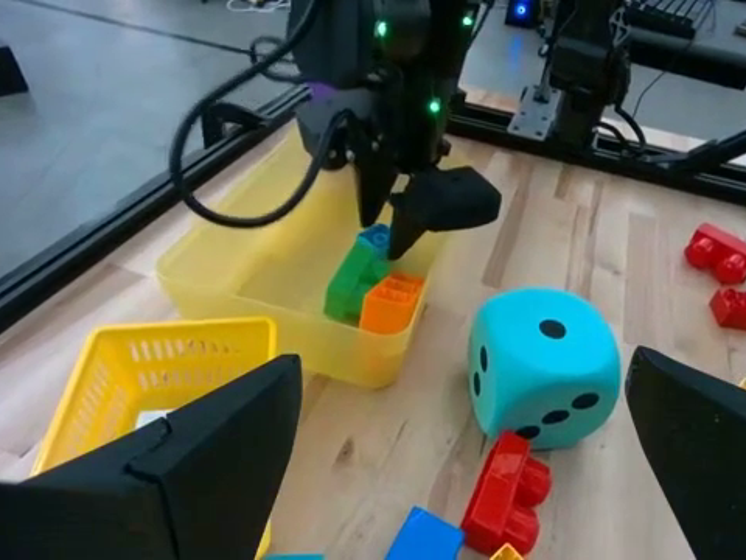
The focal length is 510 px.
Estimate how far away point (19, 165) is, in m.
2.192
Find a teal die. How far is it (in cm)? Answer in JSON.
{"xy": [544, 372], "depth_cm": 29.0}
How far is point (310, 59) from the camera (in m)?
0.298
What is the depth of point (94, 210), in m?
2.005
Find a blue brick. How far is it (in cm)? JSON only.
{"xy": [431, 539], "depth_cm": 26.2}
